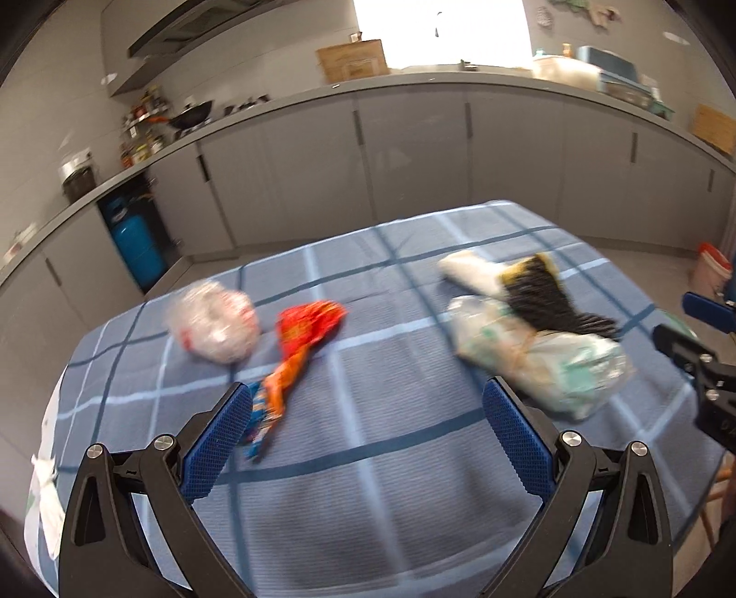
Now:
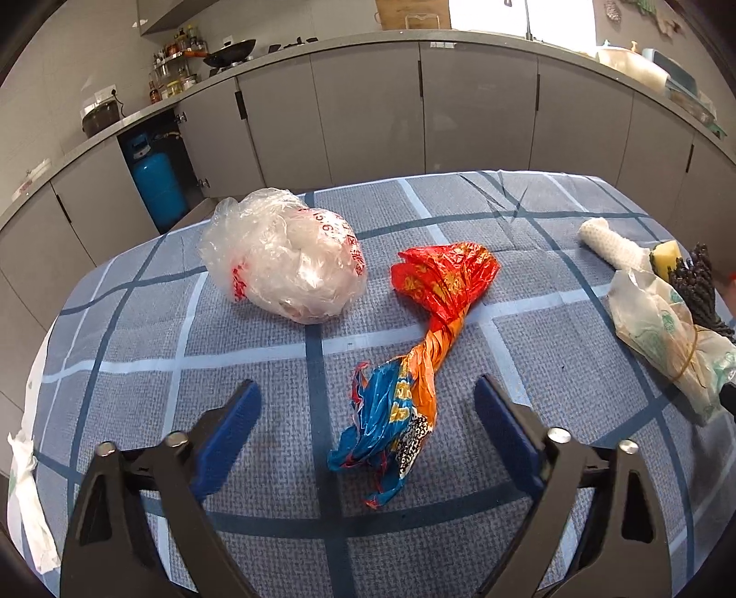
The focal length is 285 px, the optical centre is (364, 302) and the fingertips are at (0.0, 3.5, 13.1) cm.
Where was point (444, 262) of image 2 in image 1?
[294, 319]
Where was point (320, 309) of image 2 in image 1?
[230, 354]
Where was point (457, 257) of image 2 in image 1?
[302, 314]
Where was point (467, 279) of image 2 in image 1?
[308, 328]
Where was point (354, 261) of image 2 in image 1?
[247, 324]
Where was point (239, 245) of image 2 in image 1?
[183, 319]
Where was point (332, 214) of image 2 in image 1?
[236, 293]
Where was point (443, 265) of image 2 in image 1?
[293, 321]
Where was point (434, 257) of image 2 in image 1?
[289, 317]
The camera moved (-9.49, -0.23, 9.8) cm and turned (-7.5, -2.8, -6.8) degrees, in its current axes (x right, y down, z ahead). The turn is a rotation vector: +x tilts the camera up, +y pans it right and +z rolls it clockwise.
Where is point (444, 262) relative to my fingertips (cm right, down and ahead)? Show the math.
In image 1: (294, 319)
Lens distortion: small
Without the rotation = (294, 319) rotated by (7.5, 2.8, 6.8) degrees = (309, 274)
Parallax in x = 309 - 444 = -135 px
Pixels from centre = 309 - 364 = -55 px
Depth = (focal length * move right - pixels from centre * move ahead) / parallax = (285 * (-9.49) - (-55) * 9.8) / (-135) = (-2704.65 - (-539)) / (-135) = -2165.65 / (-135) = 16.0 cm
Right of the camera = (x - centre x) * depth / focal length = (444 - 364) * 16.0 / 285 = 4.5 cm
Down from the camera = (y - centre y) * depth / focal length = (262 - 302) * 16.0 / 285 = -2.2 cm
Offset = (right, down, depth) - fingertips = (4.5, -2.2, 16.0) - (0.0, 3.5, 13.1) = (4.5, -5.7, 2.9) cm
Would the fingertips close on that exact spot? no
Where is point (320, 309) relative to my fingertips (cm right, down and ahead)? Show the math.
In image 1: (230, 354)
Lens distortion: too large to triangulate
Depth ≈ 15.8 cm
Right of the camera = (x - centre x) * depth / focal length = (320 - 364) * 15.8 / 285 = -2.4 cm
Down from the camera = (y - centre y) * depth / focal length = (309 - 302) * 15.8 / 285 = 0.4 cm
Offset = (right, down, depth) - fingertips = (-2.4, 0.4, 15.8) - (0.0, 3.5, 13.1) = (-2.4, -3.1, 2.7) cm
Would the fingertips close on that exact spot? no
